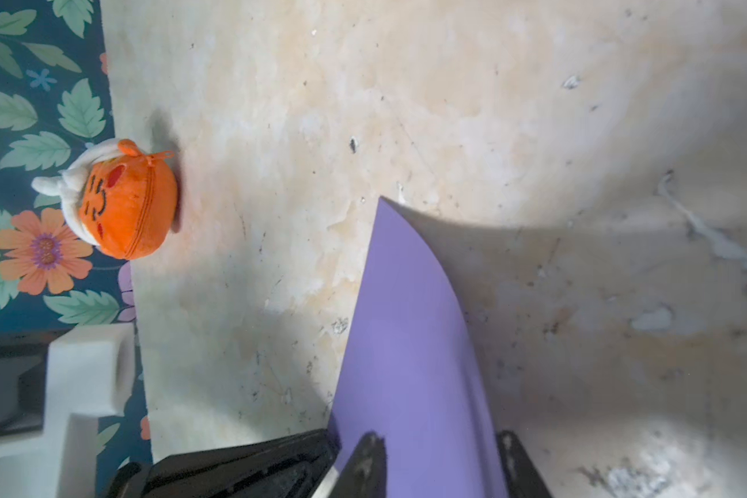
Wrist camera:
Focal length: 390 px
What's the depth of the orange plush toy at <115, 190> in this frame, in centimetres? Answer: Around 31.2cm.
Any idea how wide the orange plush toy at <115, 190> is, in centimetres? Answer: Around 10.1cm.
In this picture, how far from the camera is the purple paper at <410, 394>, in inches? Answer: Around 6.6in.
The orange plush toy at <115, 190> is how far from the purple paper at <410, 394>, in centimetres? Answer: Around 30.0cm.
